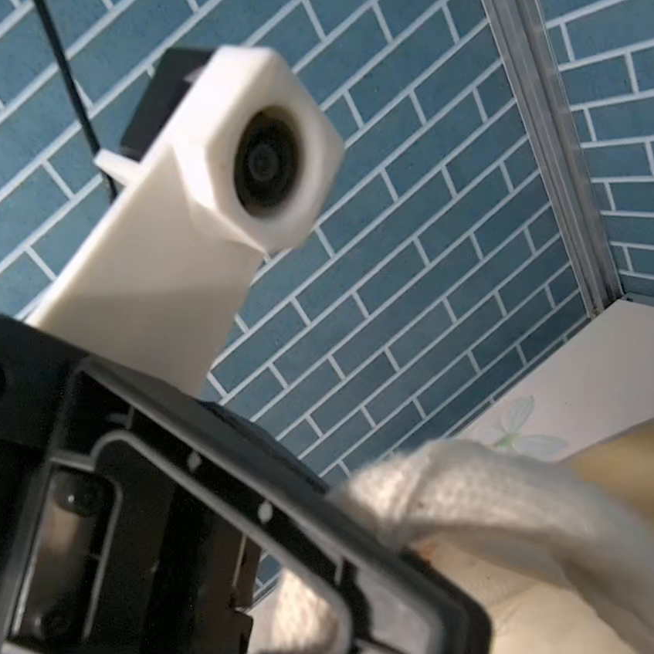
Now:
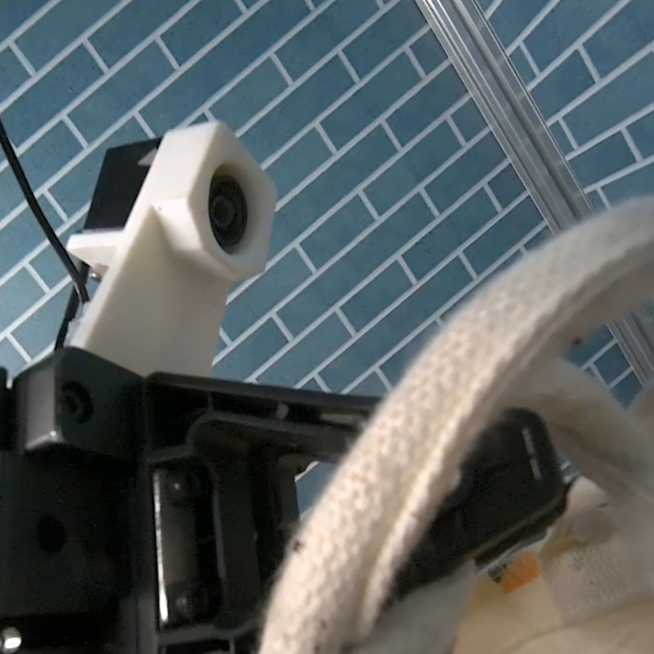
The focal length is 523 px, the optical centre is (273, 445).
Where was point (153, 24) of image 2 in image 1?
out of view
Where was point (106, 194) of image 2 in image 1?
moved
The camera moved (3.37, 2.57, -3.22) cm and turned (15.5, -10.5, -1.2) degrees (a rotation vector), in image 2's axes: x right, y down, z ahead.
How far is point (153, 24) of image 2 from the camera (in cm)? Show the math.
Match in image 1: out of view, so can't triangulate
Depth ≈ 56.5 cm
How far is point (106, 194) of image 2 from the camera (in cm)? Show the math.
Match in image 1: it moved, so can't triangulate
Depth ≈ 13.9 cm
